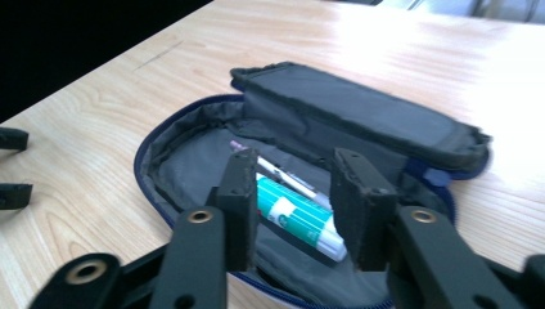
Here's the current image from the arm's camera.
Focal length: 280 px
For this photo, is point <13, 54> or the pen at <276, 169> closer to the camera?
The pen at <276, 169>.
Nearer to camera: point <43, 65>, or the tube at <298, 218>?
The tube at <298, 218>.
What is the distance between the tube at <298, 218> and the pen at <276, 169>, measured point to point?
5.3 centimetres.
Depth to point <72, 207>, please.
24.9 centimetres.
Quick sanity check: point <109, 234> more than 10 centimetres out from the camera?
Yes.
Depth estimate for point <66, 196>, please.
26.0 centimetres.
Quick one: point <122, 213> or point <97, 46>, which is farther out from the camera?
Point <97, 46>.
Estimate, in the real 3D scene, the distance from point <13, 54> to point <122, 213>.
52.5 centimetres.
